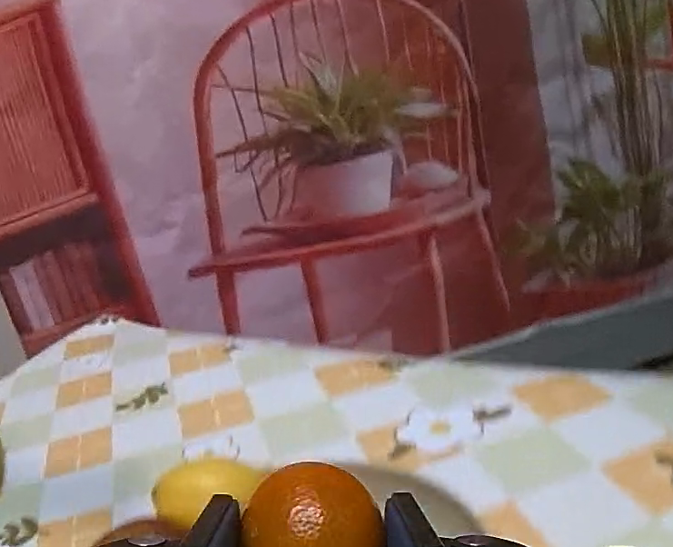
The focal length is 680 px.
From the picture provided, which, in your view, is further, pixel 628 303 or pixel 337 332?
pixel 628 303

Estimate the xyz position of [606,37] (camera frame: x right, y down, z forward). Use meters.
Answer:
(0.434, -0.390, 0.992)

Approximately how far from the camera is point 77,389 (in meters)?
0.585

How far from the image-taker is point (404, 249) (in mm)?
1025

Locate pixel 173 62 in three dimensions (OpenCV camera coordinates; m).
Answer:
(-0.215, -0.288, 0.865)

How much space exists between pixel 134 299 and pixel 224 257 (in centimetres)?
14.3

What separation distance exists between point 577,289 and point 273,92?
23.71 inches

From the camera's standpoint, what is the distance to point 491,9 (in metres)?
0.942

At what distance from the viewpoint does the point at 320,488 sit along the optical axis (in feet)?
0.443

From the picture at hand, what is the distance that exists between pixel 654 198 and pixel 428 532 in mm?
1129

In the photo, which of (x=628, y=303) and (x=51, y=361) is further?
(x=628, y=303)

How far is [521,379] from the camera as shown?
1.520ft

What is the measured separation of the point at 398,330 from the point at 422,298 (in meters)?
0.063

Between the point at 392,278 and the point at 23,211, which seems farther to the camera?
the point at 392,278

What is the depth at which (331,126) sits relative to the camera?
3.098 ft

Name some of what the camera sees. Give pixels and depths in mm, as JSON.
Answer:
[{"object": "dimpled orange", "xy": [313, 539], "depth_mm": 126}]

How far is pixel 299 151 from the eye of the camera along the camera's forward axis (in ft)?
3.098

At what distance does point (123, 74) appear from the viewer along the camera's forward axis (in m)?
0.853
